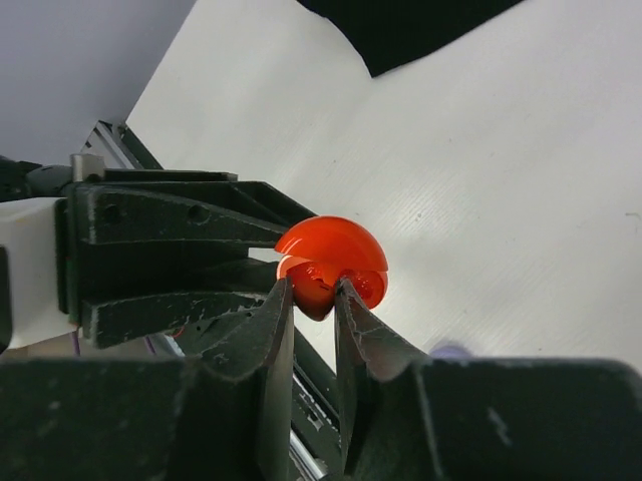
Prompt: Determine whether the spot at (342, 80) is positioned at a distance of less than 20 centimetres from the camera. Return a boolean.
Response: False

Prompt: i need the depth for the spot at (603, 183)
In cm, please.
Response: Approx. 33.2 centimetres.

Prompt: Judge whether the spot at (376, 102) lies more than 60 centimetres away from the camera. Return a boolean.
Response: False

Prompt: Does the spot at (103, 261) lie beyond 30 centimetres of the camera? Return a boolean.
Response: False

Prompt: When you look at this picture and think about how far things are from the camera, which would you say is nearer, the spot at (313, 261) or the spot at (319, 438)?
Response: The spot at (313, 261).

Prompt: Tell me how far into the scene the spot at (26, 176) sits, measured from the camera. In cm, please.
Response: Approx. 20.2 centimetres.

